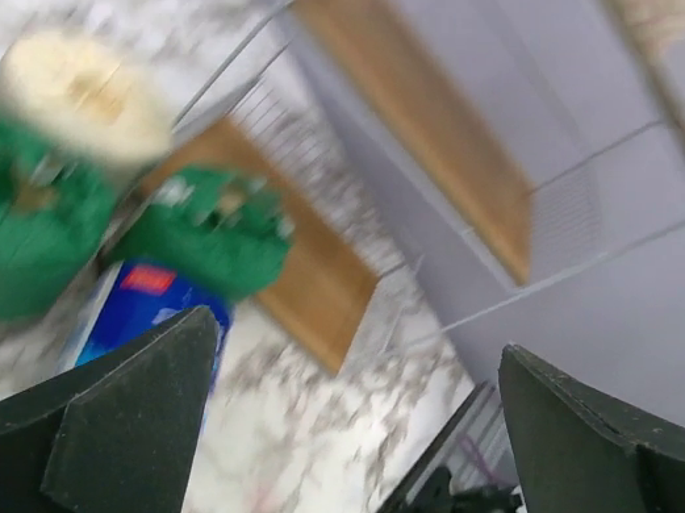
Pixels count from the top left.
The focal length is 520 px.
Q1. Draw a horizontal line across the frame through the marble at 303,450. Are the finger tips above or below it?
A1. above

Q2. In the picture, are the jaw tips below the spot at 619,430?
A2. no

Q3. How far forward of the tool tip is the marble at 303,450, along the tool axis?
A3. around 13.2 cm

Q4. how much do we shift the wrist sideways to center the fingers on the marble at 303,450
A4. 6.7 cm to the left

